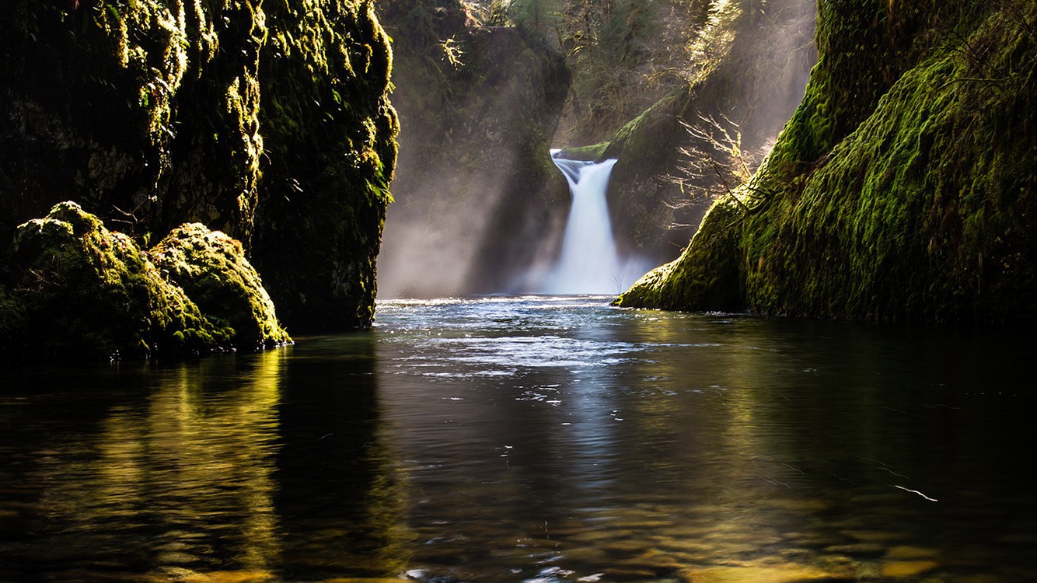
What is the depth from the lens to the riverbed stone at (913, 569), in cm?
231.6
